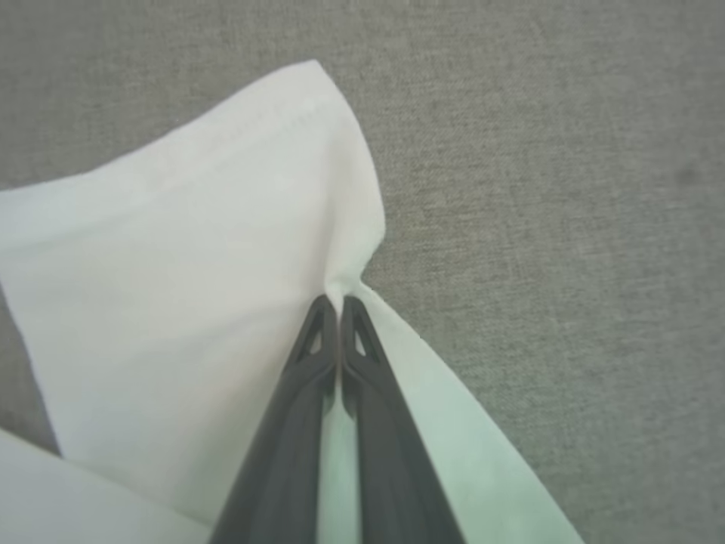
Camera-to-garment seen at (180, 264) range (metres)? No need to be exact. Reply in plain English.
Depth: 0.10 metres.

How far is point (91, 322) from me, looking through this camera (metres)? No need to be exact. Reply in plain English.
The camera is 0.09 metres from point (91, 322).

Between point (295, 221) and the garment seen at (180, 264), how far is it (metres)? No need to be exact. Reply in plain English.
Looks like 0.03 metres.

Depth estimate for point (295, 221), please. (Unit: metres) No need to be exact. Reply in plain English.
0.10 metres or so.

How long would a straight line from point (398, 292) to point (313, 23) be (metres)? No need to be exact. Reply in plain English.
Roughly 0.08 metres.

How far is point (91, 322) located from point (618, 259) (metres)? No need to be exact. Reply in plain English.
Just about 0.14 metres.

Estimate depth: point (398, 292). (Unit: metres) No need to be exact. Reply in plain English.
Somewhere near 0.10 metres.

